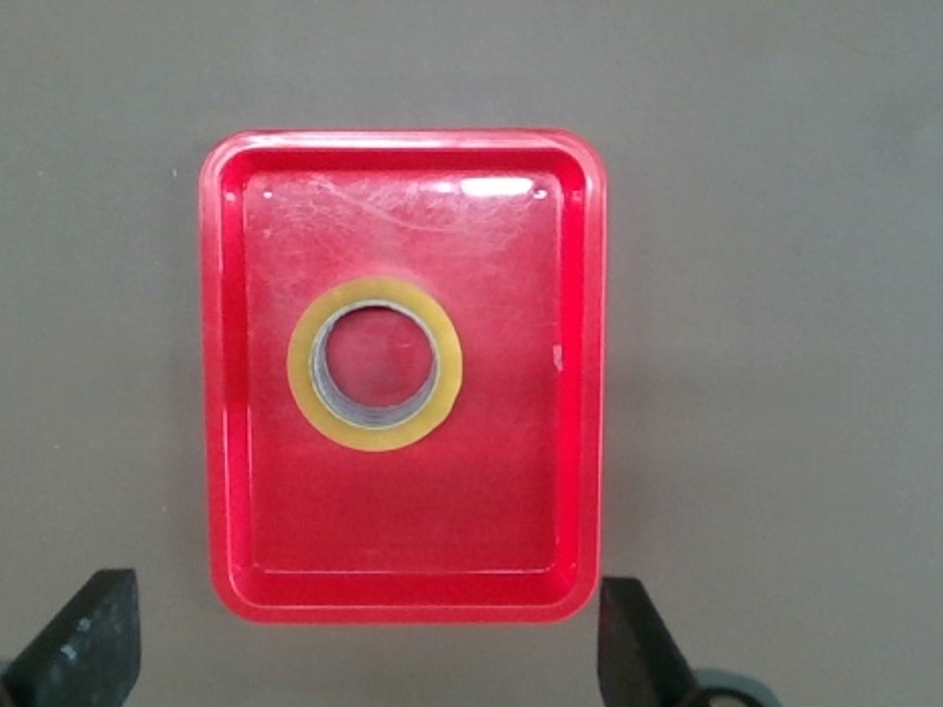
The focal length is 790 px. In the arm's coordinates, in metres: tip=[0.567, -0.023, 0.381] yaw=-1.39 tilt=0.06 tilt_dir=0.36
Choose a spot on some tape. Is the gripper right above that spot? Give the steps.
Tape: at (347, 422)
Spot straight below the gripper: (412, 362)
Gap right in the picture ~ -0.041 m
Gap up in the picture ~ -0.032 m
Picture right, in the arm's axes = (cos(yaw), sin(yaw)) = (cos(-1.39), sin(-1.39)) = (0.180, -0.984)
Picture up, in the arm's axes = (-sin(yaw), cos(yaw)) = (0.984, 0.180)
Move = gap right * picture right + gap up * picture up = -0.041 * (0.180, -0.984) + (-0.032) * (0.984, 0.180) = (-0.039, 0.035) m
New position = tip + move = (0.567, -0.023) + (-0.039, 0.035) = (0.528, 0.012) m
Distance to move = sqrt((-0.039)**2 + 0.035**2) = 0.052 m
Lined up (within 0.02 m)? 0.052 >= 0.02, so no
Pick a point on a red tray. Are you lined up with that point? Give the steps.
Red tray: at (447, 513)
Spot straight below the gripper: (412, 362)
Gap right in the picture ~ 0.023 m
Gap up in the picture ~ -0.109 m
Picture right, in the arm's axes = (cos(yaw), sin(yaw)) = (cos(-1.39), sin(-1.39)) = (0.180, -0.984)
Picture up, in the arm's axes = (-sin(yaw), cos(yaw)) = (0.984, 0.180)
Move = gap right * picture right + gap up * picture up = 0.023 * (0.180, -0.984) + (-0.109) * (0.984, 0.180) = (-0.103, -0.042) m
New position = tip + move = (0.567, -0.023) + (-0.103, -0.042) = (0.464, -0.065) m
Distance to move = sqrt((-0.103)**2 + (-0.042)**2) = 0.111 m
Lined up (within 0.02 m)? 0.111 >= 0.02, so no
